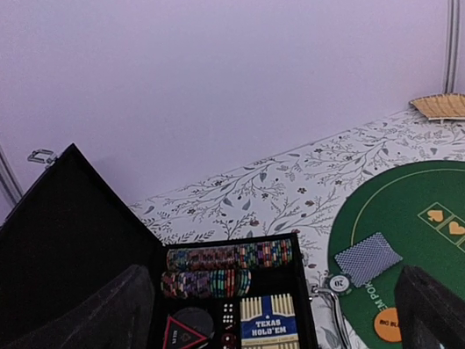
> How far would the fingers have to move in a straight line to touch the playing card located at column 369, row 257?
35.2cm
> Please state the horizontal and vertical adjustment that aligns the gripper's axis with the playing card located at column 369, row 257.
right by 13.8cm, then down by 24.1cm
